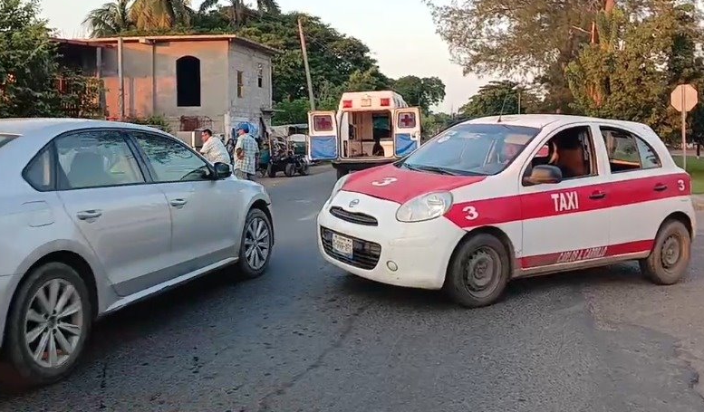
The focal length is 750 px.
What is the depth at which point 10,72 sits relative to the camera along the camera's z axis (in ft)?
62.5

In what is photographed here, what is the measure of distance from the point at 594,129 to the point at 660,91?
21.0m

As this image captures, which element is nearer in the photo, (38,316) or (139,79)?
(38,316)

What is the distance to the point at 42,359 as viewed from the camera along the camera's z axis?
14.9 ft

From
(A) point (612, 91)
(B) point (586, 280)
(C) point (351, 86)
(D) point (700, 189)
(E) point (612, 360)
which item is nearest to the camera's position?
(E) point (612, 360)

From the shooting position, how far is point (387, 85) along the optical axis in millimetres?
63918

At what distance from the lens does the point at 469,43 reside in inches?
1509

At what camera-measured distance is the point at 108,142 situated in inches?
225

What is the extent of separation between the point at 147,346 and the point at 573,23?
115 ft

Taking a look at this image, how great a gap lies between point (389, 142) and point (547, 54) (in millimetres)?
19105

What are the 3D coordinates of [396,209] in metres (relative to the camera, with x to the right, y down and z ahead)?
(0.37, 0.03, 6.27)

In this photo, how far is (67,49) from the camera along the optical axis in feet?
106

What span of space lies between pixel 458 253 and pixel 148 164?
2635 mm

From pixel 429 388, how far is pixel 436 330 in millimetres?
1234

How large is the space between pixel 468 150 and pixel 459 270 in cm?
151

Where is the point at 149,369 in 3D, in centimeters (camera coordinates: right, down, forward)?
(-132, 107, 492)

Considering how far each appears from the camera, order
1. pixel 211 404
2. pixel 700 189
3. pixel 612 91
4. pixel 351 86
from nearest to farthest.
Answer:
1. pixel 211 404
2. pixel 700 189
3. pixel 612 91
4. pixel 351 86

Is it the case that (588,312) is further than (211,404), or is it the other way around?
(588,312)

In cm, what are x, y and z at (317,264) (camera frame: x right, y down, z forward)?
(-38, 66, 834)

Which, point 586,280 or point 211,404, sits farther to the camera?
point 586,280

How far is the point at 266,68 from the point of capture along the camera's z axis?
3705cm

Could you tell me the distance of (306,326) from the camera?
5946 mm

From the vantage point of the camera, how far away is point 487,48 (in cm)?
3798
